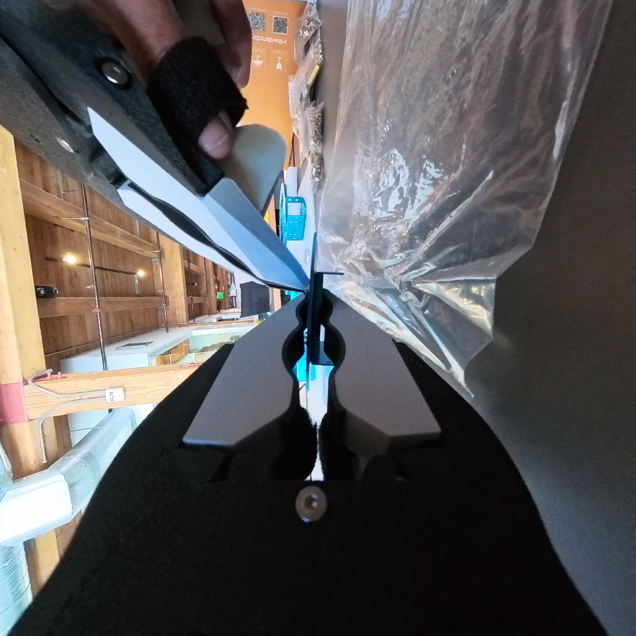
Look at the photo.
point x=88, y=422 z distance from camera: 305.5cm
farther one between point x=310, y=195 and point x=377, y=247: point x=310, y=195
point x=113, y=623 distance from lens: 3.7cm
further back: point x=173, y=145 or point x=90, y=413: point x=90, y=413
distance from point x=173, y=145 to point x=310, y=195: 26.6cm
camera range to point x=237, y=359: 8.8cm
